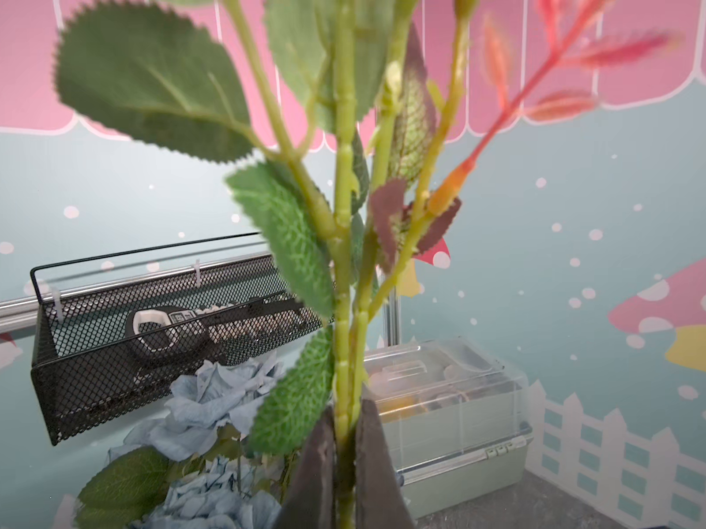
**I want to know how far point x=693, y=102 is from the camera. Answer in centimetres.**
around 39.9 cm

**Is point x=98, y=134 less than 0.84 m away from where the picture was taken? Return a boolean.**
true

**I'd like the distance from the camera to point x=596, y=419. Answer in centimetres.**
around 55.3 cm

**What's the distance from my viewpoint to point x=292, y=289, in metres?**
around 0.073 m

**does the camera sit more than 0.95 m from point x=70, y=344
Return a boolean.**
false

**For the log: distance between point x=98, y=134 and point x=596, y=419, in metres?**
around 0.924 m

